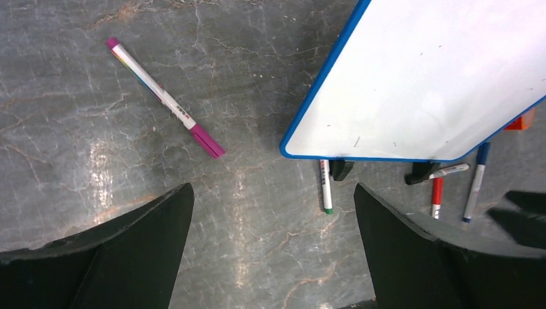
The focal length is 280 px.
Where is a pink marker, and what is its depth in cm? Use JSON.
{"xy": [164, 96], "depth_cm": 25.3}
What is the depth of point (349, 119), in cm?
26.9
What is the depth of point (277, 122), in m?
0.31
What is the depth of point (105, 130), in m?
0.24
